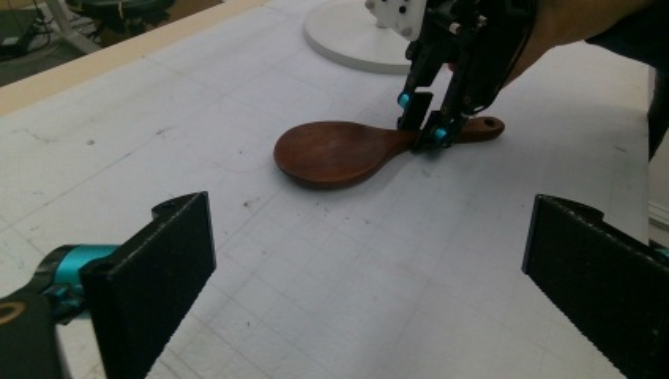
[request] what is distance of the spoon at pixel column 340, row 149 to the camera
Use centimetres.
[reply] 27.8 cm.
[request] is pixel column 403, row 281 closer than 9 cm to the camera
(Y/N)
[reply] N.
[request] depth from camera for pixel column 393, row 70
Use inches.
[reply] 15.1 in.
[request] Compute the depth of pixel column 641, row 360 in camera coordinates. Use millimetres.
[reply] 65 mm.
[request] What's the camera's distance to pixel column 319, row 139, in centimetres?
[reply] 28.4 cm.
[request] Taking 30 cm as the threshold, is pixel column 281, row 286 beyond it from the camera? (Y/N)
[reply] N.
